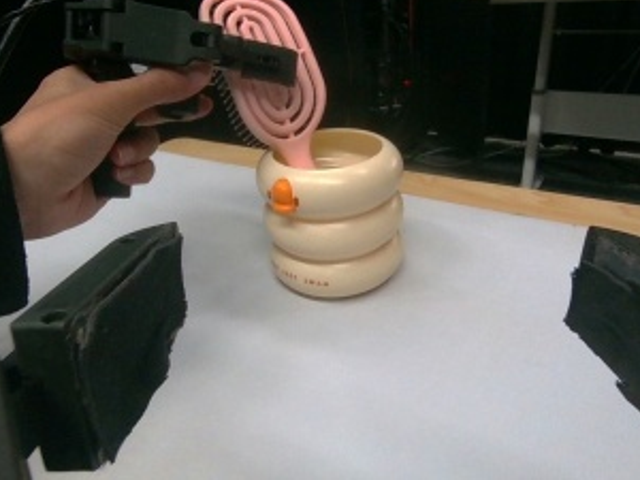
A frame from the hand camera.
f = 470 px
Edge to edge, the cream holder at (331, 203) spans 4 inches.
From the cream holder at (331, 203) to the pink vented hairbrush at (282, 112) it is 3 inches.
